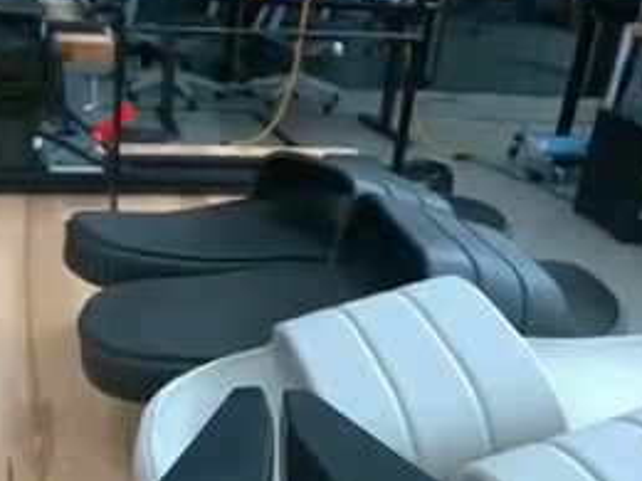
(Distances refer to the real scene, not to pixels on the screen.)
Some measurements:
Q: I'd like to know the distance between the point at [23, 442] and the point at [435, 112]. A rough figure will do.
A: About 5.2 meters apart.
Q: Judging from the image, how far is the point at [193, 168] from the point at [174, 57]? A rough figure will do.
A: Around 4.1 meters.
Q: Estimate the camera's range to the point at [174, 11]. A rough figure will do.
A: The camera is 4.6 meters from the point at [174, 11].
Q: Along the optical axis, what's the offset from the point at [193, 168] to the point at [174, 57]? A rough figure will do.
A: About 3.9 meters further away.
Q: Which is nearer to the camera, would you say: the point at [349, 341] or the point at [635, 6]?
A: I'd say the point at [349, 341].
